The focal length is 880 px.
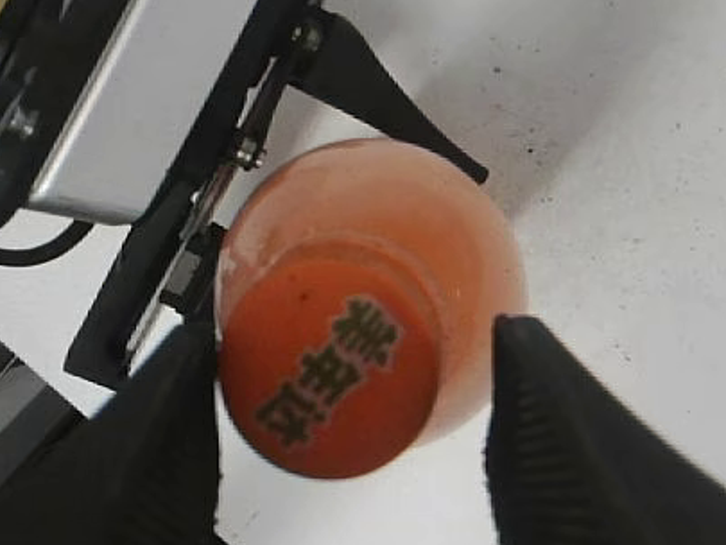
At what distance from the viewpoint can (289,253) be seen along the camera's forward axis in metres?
0.12

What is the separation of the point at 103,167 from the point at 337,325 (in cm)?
8.9

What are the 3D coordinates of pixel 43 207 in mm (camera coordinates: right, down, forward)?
(-66, -14, 183)

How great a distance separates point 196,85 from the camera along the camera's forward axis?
0.603 feet

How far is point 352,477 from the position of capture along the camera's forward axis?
11.7 centimetres

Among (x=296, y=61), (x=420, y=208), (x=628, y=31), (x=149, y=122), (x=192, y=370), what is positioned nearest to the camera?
(x=192, y=370)

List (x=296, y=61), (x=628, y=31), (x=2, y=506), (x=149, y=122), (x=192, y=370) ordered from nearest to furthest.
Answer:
(x=2, y=506) → (x=192, y=370) → (x=149, y=122) → (x=296, y=61) → (x=628, y=31)

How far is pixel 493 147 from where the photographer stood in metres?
0.35

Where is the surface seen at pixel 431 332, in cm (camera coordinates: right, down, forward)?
(0.9, 0.8, 11.4)

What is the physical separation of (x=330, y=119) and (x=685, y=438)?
190 mm

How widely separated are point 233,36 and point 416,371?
101 mm

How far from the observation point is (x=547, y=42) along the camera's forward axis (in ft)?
1.12

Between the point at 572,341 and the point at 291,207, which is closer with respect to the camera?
the point at 291,207

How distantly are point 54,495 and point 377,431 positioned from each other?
0.04 meters

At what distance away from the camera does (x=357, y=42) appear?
258mm

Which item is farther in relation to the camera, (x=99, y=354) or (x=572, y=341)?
(x=572, y=341)

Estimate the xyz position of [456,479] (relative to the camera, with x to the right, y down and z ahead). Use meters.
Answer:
(0.038, 0.085, 0.370)

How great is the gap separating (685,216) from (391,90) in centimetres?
14.5

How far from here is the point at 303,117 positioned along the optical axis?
352 mm

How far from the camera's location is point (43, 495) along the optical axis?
0.08m

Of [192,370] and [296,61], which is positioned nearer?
[192,370]

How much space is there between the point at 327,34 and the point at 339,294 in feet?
0.53

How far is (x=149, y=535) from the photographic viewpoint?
0.279 feet
